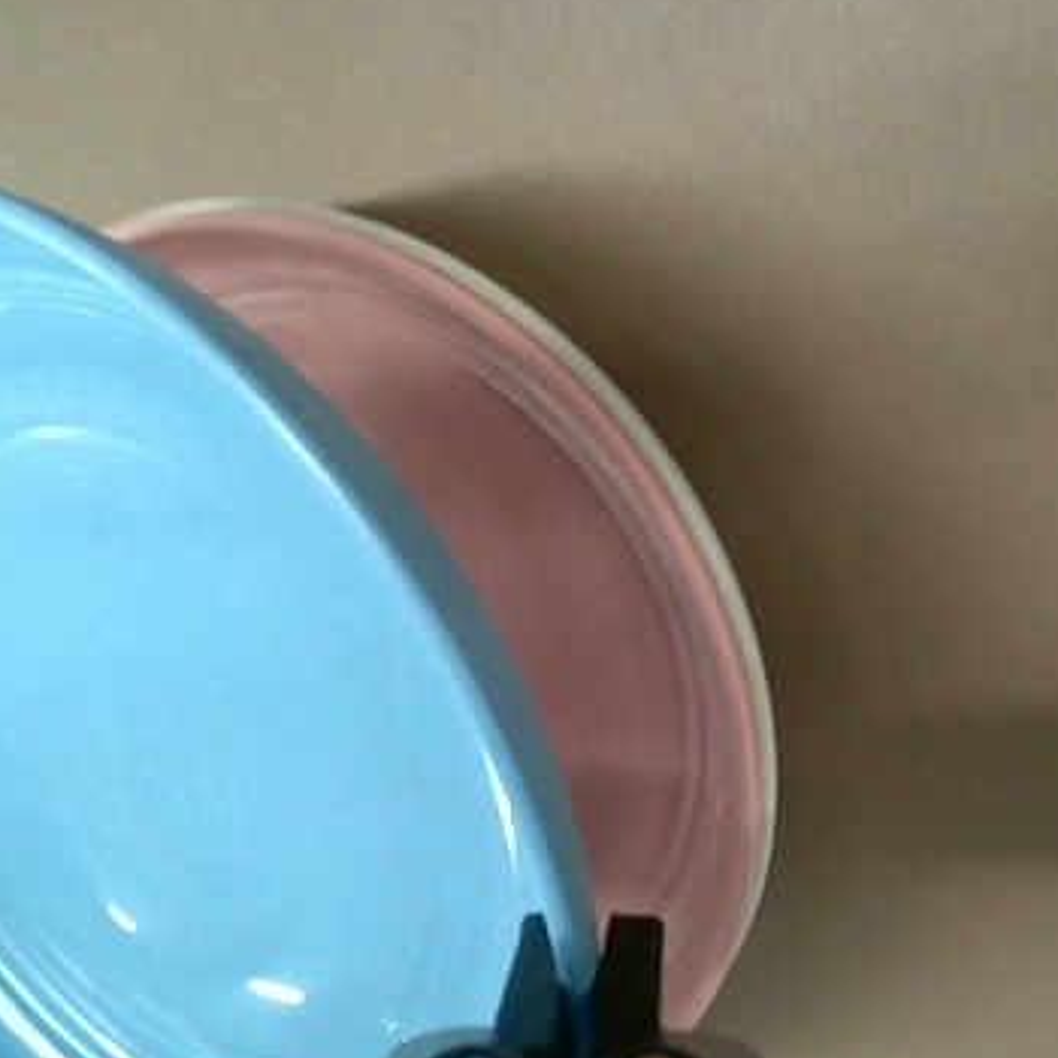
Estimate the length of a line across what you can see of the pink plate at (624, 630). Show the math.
Physical size ≈ 14.7 cm
Edges: (292, 206), (766, 877)
Apparent size = √((766 - 292)² + (877 - 206)²) = 822 px
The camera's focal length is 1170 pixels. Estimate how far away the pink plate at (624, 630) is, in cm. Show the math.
Depth = focal length × physical size / apparent size = 1170 × 14.7 / 822 = 20.9 cm
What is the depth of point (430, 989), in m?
0.184
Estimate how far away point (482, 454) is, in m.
0.217
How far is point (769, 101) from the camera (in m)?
0.194
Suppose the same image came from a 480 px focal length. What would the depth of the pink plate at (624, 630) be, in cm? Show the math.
Depth = focal length × physical size / apparent size = 480 × 14.7 / 822 = 8.6 cm
